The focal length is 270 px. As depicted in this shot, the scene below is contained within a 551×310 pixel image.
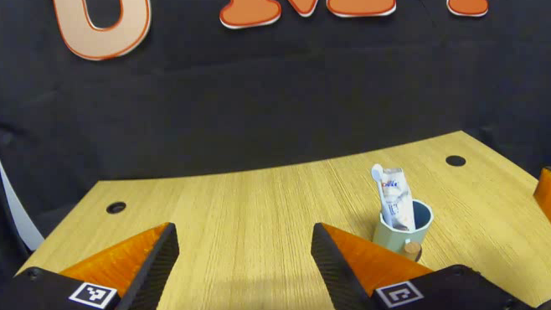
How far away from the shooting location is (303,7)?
43.0cm

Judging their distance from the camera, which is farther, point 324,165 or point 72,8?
point 324,165

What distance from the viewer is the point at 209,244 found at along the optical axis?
474mm

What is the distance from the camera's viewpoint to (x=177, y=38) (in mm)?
455

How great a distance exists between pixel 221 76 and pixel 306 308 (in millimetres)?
502

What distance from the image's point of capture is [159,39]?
0.450m

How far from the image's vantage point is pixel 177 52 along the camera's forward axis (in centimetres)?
47.3

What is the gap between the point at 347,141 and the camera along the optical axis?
0.626 m

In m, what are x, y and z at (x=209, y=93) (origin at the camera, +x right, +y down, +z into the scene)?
(-0.138, -0.145, 0.536)

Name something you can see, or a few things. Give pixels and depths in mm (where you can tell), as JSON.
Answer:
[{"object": "tube", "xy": [393, 196]}, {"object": "peg", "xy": [412, 249]}, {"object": "desktop", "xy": [244, 309], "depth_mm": 334}]

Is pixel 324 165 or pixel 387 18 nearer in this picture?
pixel 387 18

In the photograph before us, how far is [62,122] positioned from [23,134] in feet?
0.577

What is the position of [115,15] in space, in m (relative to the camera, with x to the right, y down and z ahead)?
(-0.312, -0.303, 0.389)

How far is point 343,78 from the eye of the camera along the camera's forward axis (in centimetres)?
52.6

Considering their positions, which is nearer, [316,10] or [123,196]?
[316,10]

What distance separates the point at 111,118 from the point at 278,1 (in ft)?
1.562

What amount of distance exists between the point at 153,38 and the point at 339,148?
506mm

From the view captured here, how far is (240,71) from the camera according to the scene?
1.690 ft
